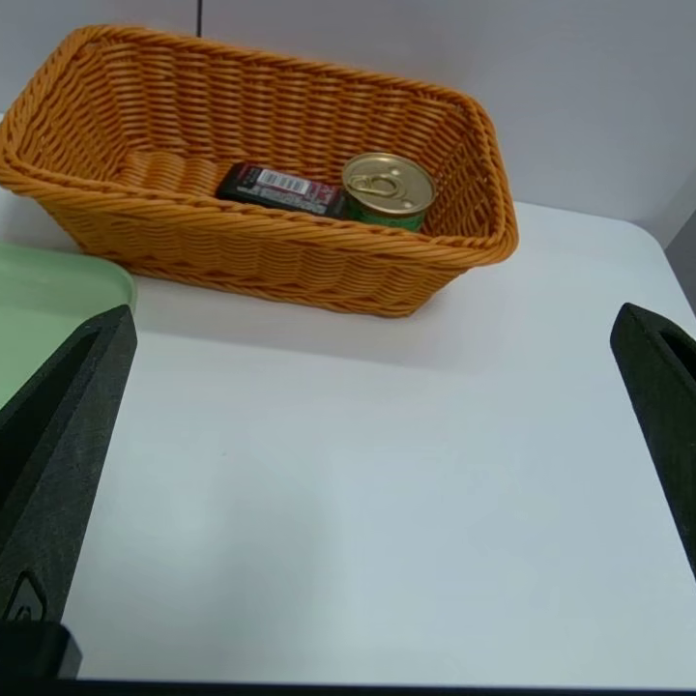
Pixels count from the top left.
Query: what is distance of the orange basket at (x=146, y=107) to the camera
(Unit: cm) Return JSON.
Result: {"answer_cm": 46.0}
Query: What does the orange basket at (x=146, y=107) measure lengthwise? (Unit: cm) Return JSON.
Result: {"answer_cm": 29.3}
